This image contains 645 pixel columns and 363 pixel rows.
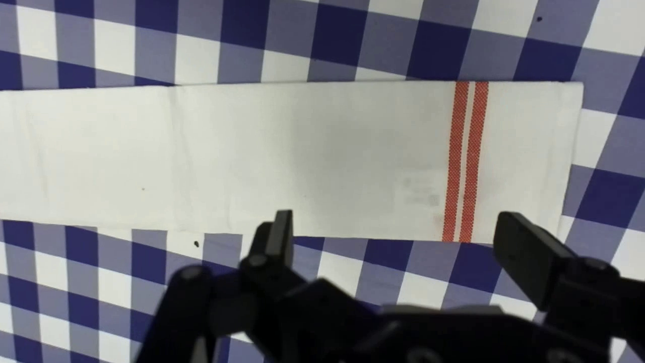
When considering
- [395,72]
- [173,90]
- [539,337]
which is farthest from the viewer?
[173,90]

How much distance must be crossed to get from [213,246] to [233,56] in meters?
0.19

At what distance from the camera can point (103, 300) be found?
43.1 centimetres

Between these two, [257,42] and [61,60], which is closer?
[257,42]

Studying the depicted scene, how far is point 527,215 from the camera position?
1.047 feet

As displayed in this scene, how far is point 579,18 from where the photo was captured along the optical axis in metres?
0.28

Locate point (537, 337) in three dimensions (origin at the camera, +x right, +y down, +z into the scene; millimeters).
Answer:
(46, 33, 79)

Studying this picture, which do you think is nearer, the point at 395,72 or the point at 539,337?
the point at 539,337

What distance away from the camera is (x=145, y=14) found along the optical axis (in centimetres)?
32.8

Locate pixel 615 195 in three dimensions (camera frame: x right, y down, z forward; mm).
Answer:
(242, 11, 305)

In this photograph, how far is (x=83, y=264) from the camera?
0.42 metres

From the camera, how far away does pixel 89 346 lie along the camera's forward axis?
0.46 m

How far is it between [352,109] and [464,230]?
0.15m

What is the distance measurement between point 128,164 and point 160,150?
4.0cm

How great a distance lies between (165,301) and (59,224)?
15.73 inches

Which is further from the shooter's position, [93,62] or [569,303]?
[93,62]

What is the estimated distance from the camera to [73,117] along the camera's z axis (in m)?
0.37

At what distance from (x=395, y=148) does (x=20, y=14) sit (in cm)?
36.9

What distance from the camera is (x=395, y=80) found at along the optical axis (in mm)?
309

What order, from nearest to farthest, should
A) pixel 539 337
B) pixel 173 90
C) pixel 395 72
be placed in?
pixel 539 337 < pixel 395 72 < pixel 173 90

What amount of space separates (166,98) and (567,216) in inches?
14.65

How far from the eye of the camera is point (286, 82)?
325mm

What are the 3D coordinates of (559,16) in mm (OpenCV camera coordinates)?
(178, -124, 278)
